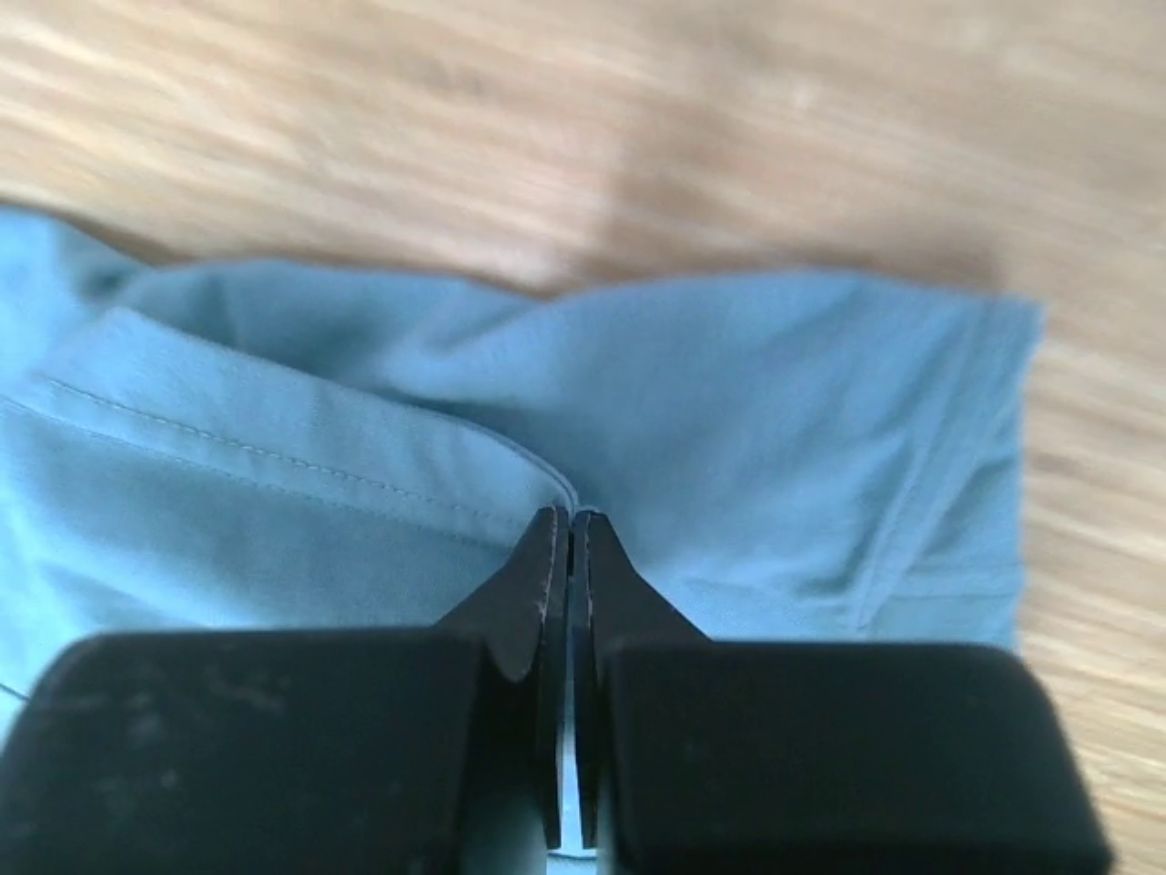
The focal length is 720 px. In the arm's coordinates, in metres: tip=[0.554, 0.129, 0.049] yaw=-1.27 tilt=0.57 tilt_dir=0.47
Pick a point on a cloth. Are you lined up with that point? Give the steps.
Cloth: pixel (252, 445)
Going straight down, the gripper lands at: (587, 475)
Offset right in the image ≈ -0.068 m
Offset up in the image ≈ 0.014 m
Image right, in the arm's axes = (cos(yaw), sin(yaw)) = (cos(-1.27), sin(-1.27)) = (0.296, -0.955)
Image up, in the arm's axes = (-sin(yaw), cos(yaw)) = (0.955, 0.296)
Move = offset right × image right + offset up × image up = -0.068 × (0.296, -0.955) + 0.014 × (0.955, 0.296) = (-0.007, 0.069) m
New position = tip + move = (0.554, 0.129) + (-0.007, 0.069) = (0.547, 0.198) m
Distance to move = √((-0.007)² + 0.069²) = 0.069 m
Lined up (within 0.02 m)? 0.069 ≥ 0.02, so no
